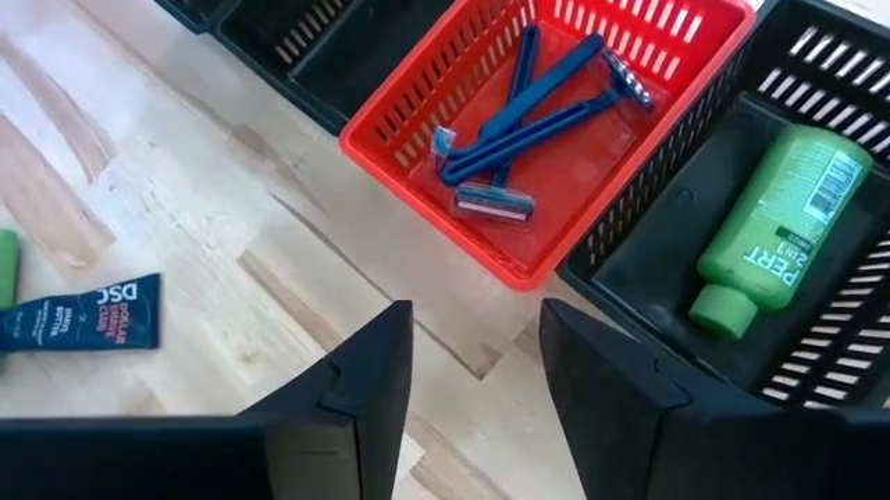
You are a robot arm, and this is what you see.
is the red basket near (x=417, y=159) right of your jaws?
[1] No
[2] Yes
[1]
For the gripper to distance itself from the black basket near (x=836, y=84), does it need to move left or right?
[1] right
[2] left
[2]
